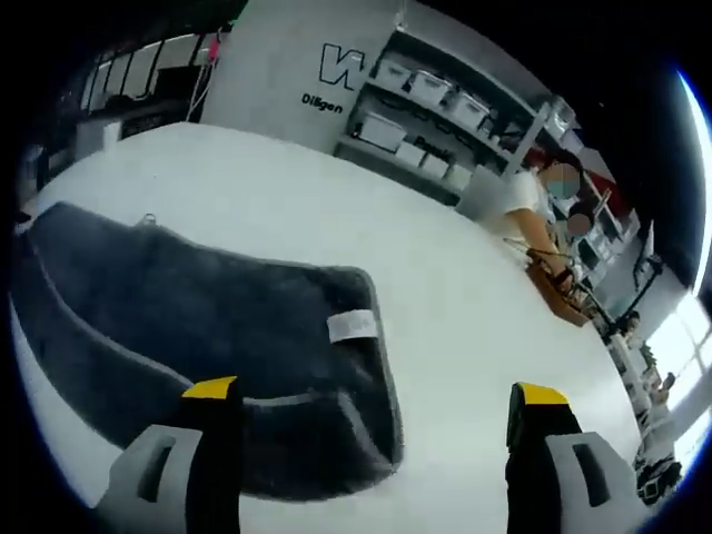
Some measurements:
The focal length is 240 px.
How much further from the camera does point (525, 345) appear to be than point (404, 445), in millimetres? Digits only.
211
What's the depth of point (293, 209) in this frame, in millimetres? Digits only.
393
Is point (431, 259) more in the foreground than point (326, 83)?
Yep.
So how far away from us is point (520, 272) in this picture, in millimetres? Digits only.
735
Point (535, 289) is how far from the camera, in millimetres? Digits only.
678
